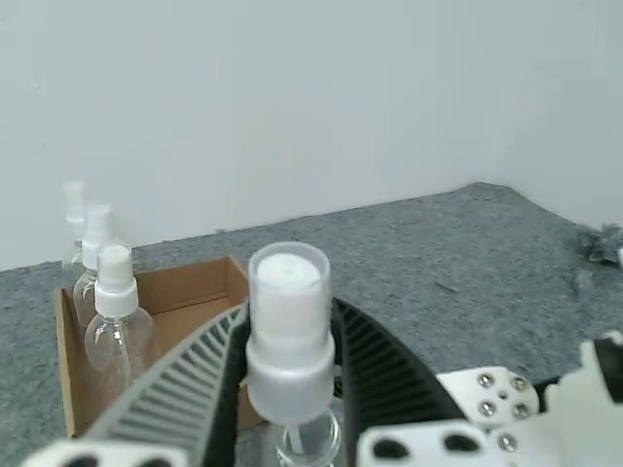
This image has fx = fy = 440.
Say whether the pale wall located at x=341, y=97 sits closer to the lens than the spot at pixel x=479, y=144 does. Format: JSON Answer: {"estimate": true}
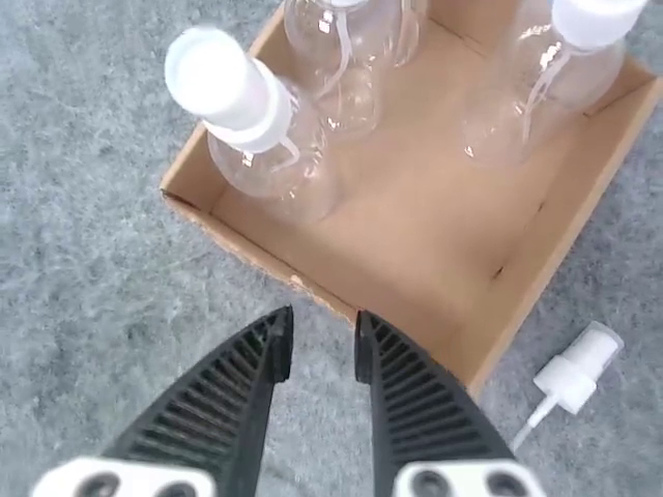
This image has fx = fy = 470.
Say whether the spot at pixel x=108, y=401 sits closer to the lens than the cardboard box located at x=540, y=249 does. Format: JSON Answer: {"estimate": false}
